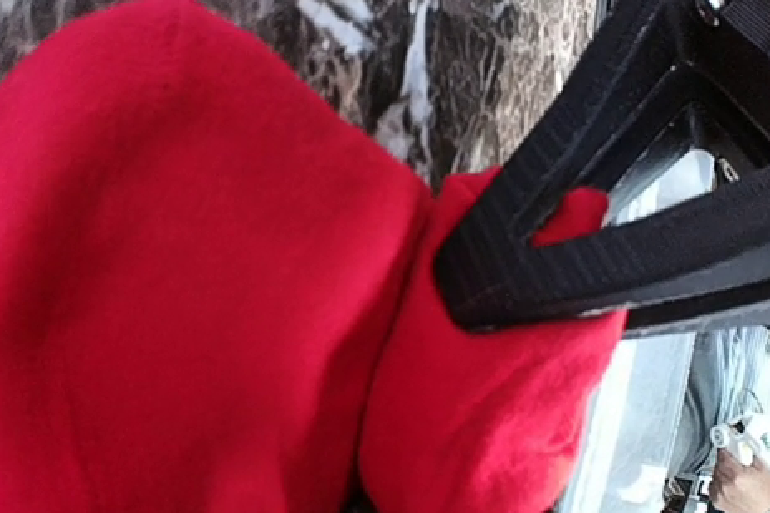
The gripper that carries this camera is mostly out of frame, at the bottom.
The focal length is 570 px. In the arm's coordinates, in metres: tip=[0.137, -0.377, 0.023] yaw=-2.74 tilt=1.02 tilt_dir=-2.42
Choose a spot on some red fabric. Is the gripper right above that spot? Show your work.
Red fabric: pixel (168, 276)
Going straight down, the gripper lands at: (410, 496)
Error right in the image ≈ -0.039 m
Error up in the image ≈ 0.050 m
Image right, in the arm's axes = (cos(yaw), sin(yaw)) = (cos(-2.74), sin(-2.74)) = (-0.920, -0.391)
Image up, in the arm's axes = (-sin(yaw), cos(yaw)) = (0.391, -0.920)
Move = error right · image right + error up · image up = -0.039 · (-0.920, -0.391) + 0.050 · (0.391, -0.920) = (0.055, -0.031) m
Goal = tip + move = (0.137, -0.377) + (0.055, -0.031) = (0.192, -0.408) m
Distance to move = √(0.055² + (-0.031)²) = 0.063 m
Lined up (within 0.02 m)? 0.063 ≥ 0.02, so no
